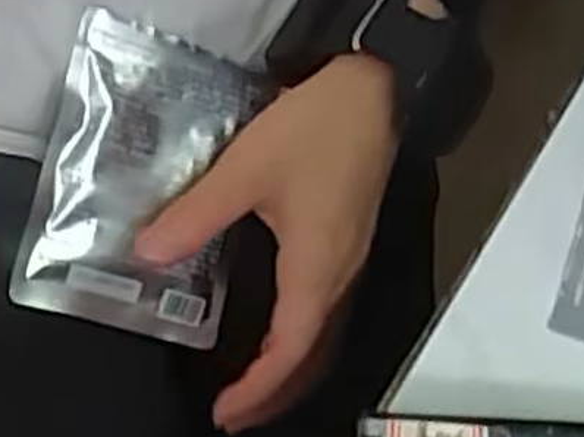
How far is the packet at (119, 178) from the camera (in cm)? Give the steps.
Edge pixels: (179, 38), (108, 327)
Physical size ≈ 13.2 cm
Size in pixels = √((179 - 108)² + (327 - 38)²) = 298 px
Focal length ≈ 1070 px
Depth = focal length × physical size / size in pixels = 1070 × 13.2 / 298 = 47.4 cm
